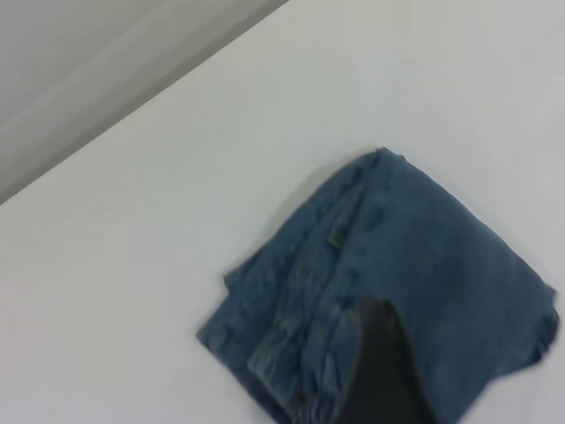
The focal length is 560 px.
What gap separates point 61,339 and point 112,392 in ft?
0.24

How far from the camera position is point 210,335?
53.6 cm

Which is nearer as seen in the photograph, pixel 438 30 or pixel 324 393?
pixel 324 393

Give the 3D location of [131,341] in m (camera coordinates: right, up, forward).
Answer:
(-0.146, -0.125, 0.550)

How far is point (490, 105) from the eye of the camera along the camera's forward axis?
58.6cm

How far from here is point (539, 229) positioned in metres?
0.55

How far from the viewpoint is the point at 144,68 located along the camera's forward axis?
0.64 metres

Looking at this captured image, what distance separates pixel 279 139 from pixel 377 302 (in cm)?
20.0

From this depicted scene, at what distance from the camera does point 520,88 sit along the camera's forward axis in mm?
589

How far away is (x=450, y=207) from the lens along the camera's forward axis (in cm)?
51.6

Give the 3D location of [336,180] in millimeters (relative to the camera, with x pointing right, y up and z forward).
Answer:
(51, 30, 535)

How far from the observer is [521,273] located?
1.632 ft

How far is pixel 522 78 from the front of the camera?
59.1cm

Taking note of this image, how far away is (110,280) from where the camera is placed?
0.57 metres

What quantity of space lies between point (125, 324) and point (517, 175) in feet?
1.36

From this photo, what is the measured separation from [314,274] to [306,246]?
0.03 meters

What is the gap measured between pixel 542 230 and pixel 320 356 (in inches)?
9.87

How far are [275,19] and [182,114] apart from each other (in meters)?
0.15

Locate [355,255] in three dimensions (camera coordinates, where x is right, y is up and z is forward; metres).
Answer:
(0.067, -0.040, 0.512)
